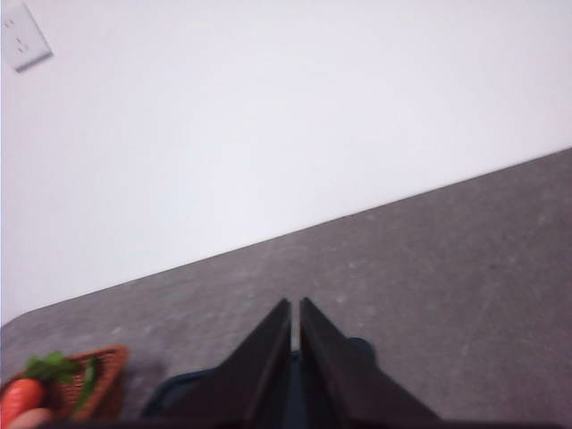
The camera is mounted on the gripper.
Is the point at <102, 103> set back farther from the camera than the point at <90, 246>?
No.
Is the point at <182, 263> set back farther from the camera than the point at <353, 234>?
Yes.
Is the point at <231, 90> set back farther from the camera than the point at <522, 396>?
Yes.
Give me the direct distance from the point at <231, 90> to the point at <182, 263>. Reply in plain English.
approx 38.2 cm
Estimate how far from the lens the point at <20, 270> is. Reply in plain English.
Estimated at 93.1 cm.
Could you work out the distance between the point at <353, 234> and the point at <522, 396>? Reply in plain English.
It comes to 40.2 cm.
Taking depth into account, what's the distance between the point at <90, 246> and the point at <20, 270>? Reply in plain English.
20.3 cm
